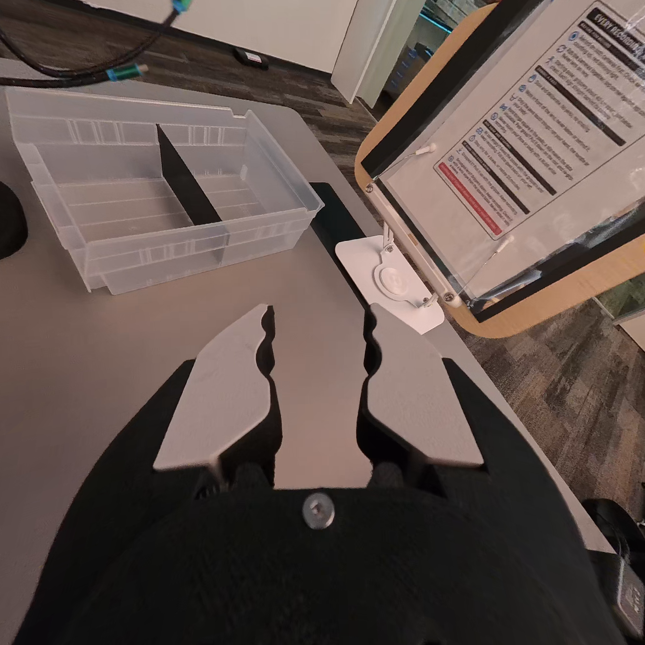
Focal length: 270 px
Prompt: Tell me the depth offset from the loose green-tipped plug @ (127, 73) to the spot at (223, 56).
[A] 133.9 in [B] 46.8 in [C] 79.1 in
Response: C

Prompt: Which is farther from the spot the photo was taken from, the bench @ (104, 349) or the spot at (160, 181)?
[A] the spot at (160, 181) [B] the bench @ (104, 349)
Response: A

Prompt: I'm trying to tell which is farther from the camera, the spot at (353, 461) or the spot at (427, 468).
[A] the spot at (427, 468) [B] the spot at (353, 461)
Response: B

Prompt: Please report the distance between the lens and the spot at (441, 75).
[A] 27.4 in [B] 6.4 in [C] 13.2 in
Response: C

